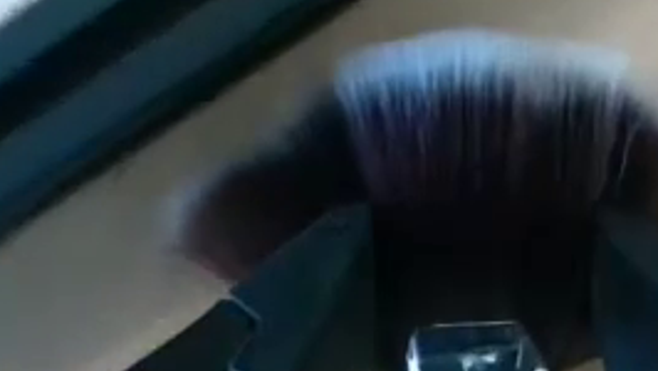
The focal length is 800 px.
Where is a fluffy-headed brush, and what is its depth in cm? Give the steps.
Position in the image: (488, 132)
Edges: (387, 46), (520, 322)
Size in the image = √((520 - 387)² + (322 - 46)²) = 306 px
True size ≈ 3.9 cm
Distance = focal length × true size / size in the image = 800 × 3.9 / 306 = 10.2 cm
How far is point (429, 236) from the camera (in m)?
0.102
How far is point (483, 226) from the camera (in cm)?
10.2
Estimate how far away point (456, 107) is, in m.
0.100
